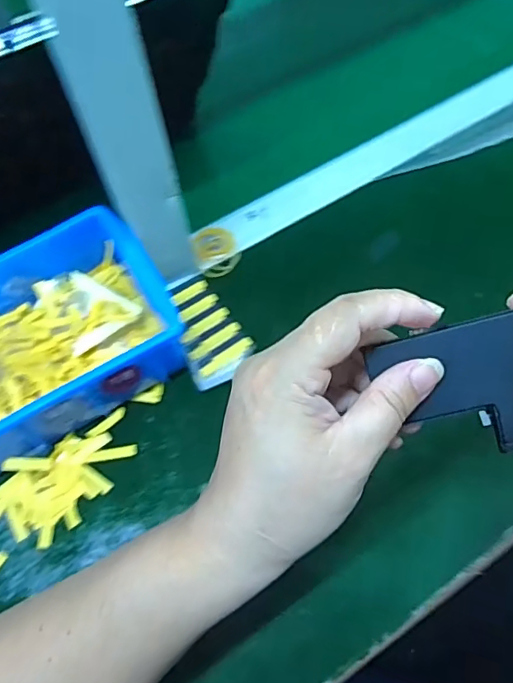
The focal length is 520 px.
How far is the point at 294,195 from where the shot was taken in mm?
485

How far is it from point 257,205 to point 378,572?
32.1cm

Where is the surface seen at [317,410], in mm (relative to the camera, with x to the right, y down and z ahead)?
(23, 26, 194)

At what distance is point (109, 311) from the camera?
40.1 cm

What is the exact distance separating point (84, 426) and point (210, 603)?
0.21 metres

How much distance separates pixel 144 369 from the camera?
371mm

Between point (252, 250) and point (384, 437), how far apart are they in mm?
288

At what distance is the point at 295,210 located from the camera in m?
0.47

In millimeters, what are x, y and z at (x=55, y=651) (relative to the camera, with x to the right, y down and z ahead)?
(-77, 120, 202)

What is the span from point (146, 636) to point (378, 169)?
0.43 meters

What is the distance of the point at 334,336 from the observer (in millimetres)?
191

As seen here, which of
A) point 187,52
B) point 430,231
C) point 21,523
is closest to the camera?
point 21,523

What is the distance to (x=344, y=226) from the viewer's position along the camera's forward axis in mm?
464

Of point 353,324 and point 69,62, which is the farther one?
point 69,62

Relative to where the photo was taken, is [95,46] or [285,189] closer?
[95,46]

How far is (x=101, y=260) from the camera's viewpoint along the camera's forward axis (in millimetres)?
430

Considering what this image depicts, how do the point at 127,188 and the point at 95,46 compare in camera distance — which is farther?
the point at 127,188

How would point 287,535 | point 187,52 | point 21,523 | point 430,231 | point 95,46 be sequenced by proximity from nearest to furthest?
1. point 287,535
2. point 95,46
3. point 21,523
4. point 187,52
5. point 430,231

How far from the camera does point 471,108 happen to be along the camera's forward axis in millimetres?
531

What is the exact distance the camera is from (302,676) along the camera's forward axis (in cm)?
29.7

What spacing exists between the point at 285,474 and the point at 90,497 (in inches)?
8.51

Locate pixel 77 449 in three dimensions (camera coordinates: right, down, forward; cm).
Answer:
(-12.6, 7.6, 37.0)

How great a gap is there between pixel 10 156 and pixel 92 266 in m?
0.11
